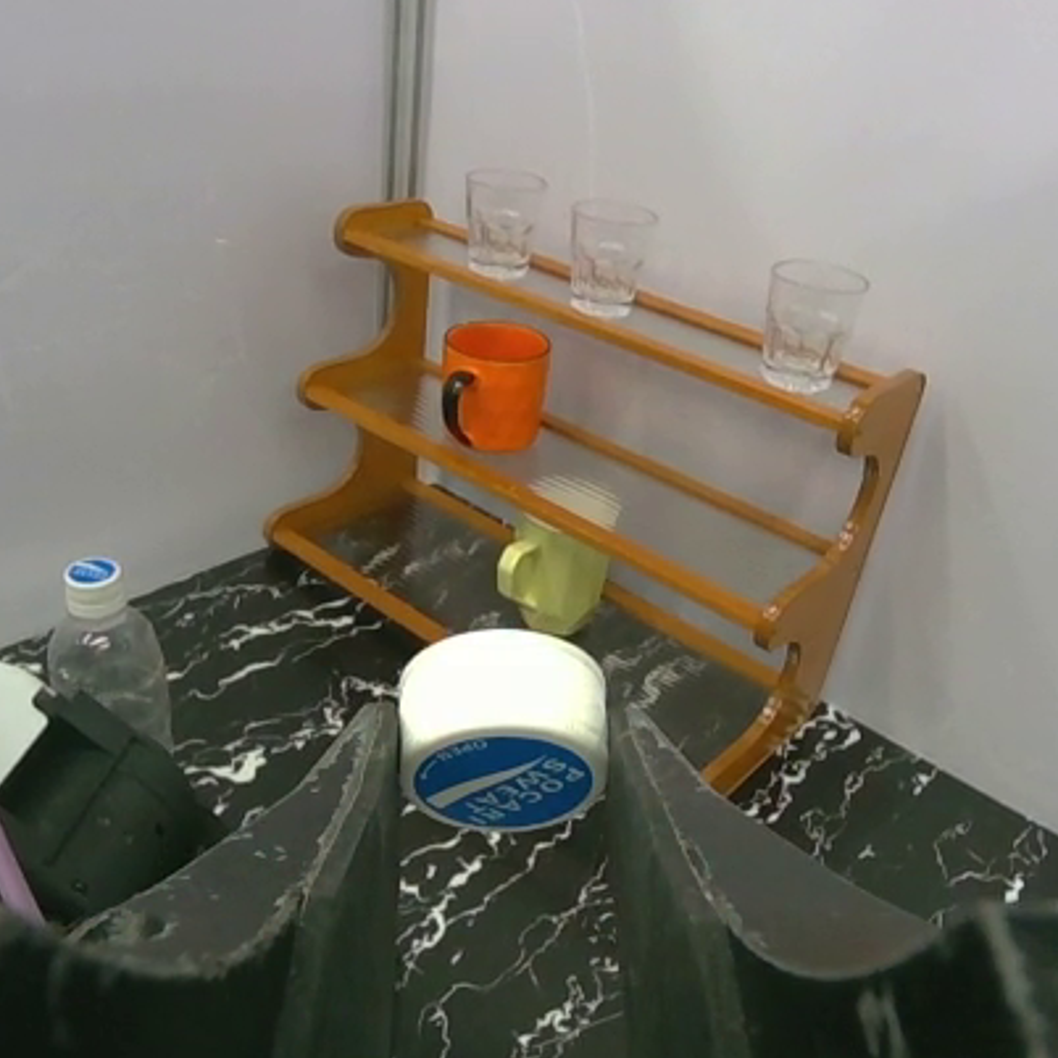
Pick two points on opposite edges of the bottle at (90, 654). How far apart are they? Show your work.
True size ≈ 6.1 cm
Endpoints: (48, 654), (161, 654)
Apparent size = 161 - 48 = 113 px
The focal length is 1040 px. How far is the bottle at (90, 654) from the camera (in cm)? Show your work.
Distance from the camera = focal length · true size / apparent size = 1040 · 6.1 / 113 = 56.1 cm
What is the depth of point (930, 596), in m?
0.775
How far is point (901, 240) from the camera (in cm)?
69.0
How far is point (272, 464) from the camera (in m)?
1.036
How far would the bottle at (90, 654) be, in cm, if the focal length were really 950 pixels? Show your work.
Distance from the camera = focal length · true size / apparent size = 950 · 6.1 / 113 = 51.3 cm
